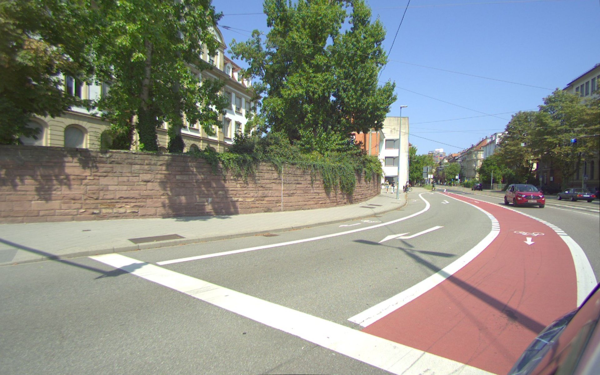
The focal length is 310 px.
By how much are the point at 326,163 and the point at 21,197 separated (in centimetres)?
1297

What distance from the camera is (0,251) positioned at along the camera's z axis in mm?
6521

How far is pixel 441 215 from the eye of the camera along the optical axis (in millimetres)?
15389

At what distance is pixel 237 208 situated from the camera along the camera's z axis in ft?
43.8

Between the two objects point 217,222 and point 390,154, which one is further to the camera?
point 390,154

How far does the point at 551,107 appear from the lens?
4678cm

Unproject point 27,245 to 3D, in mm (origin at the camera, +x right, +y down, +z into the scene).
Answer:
(-6008, 1320, 6943)

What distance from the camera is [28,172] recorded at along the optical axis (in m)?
9.62

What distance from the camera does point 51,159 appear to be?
987cm

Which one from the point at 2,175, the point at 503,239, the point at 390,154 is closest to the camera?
the point at 503,239

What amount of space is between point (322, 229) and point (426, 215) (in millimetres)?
7339

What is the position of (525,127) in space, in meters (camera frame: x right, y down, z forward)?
(43.04, -10.23, 58.22)

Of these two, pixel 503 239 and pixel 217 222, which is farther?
pixel 217 222

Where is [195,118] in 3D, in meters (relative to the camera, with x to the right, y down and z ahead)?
(-4.01, -2.51, 12.38)

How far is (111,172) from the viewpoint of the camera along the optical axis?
10.7 m

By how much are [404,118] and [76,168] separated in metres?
58.6

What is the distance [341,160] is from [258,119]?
42.1 feet

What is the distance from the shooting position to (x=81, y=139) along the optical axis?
2592 centimetres

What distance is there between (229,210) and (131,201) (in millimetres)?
3735

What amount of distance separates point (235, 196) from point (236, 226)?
3216 millimetres

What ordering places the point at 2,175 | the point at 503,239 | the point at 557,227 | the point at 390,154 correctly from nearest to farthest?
1. the point at 503,239
2. the point at 2,175
3. the point at 557,227
4. the point at 390,154

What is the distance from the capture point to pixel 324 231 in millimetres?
10264
